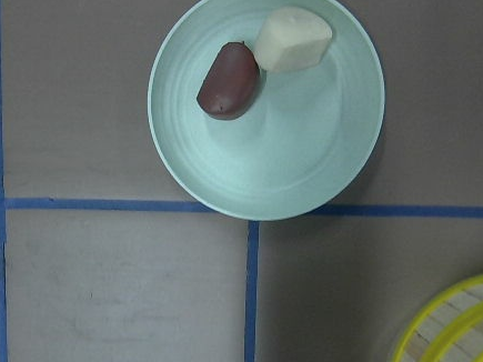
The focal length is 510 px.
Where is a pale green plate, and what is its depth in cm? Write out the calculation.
Pixel: (273, 162)
Edge pixels: (148, 99), (383, 99)
Apparent span = 383 − 148 = 235 px
Real span ≈ 19.9 cm
Distance = focal length × real span ÷ apparent span = 510 × 19.9 ÷ 235 = 43.2 cm
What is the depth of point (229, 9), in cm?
44.0
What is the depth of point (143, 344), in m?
0.493
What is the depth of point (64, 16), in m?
0.467
